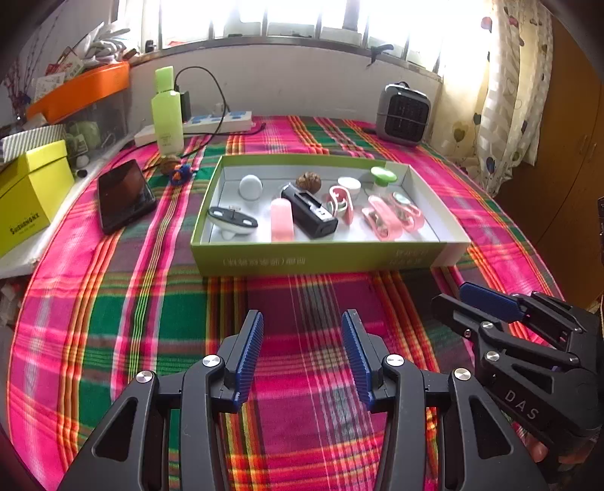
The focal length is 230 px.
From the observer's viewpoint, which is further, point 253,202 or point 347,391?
point 253,202

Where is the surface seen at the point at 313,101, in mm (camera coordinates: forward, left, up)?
(542, -30, 431)

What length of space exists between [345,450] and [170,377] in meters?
0.105

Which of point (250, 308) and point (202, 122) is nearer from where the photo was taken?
point (250, 308)

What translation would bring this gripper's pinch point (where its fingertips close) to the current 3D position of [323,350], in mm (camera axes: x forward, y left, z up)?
(13, -14, -26)

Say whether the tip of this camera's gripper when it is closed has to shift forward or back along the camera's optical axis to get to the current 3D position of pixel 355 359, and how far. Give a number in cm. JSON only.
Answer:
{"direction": "back", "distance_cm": 4.3}

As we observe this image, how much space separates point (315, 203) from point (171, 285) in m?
0.145

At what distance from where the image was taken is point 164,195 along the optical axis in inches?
9.44

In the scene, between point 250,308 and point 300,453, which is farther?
point 250,308

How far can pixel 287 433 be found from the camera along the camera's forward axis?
10.5 cm

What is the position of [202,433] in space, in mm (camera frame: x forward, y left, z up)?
(44, 26, -46)

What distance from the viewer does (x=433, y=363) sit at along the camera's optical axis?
0.138 m

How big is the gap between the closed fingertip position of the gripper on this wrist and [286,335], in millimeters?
27

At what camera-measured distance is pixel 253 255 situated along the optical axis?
0.155 meters

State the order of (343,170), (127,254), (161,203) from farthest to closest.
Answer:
(343,170), (161,203), (127,254)

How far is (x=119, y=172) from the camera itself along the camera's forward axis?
253mm

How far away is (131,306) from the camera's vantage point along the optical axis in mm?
145

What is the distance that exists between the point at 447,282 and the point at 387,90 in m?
0.404

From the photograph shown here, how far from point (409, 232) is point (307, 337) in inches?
6.21

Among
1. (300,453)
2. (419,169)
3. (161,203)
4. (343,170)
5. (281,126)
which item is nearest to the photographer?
(300,453)

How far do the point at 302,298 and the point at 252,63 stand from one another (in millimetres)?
599

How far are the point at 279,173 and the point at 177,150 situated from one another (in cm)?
20.0

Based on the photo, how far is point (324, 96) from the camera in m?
0.535

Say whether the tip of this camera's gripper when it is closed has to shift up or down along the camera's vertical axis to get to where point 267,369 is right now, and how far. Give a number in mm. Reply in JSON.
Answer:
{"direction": "down", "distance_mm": 35}

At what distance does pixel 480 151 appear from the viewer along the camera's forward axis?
468 mm

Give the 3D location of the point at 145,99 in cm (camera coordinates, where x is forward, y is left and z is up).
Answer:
(40.9, 42.0, 42.3)

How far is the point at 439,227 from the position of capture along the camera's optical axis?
224 millimetres
